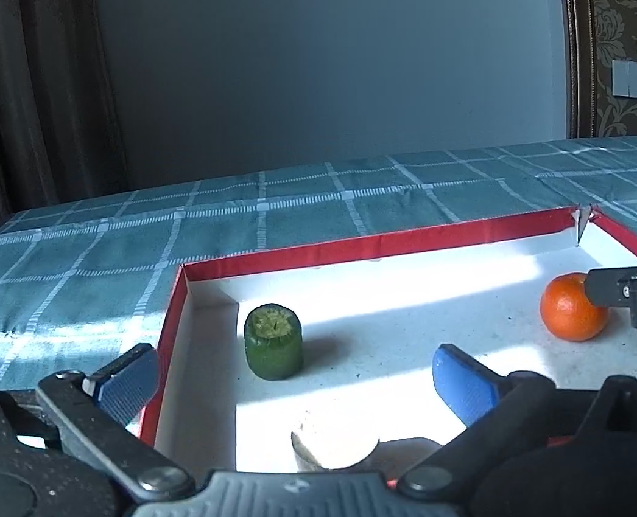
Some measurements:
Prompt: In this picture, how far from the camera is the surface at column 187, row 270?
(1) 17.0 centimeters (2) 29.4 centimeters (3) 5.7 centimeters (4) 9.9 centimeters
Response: (2)

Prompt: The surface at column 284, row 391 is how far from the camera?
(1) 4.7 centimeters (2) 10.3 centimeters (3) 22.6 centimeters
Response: (3)

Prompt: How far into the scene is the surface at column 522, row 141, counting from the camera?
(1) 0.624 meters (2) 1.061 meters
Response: (2)

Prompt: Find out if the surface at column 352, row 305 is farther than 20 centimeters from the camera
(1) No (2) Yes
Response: (2)

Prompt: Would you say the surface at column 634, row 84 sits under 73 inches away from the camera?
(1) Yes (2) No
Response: (1)

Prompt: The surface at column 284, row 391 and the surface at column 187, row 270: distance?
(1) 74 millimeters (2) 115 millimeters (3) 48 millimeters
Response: (2)

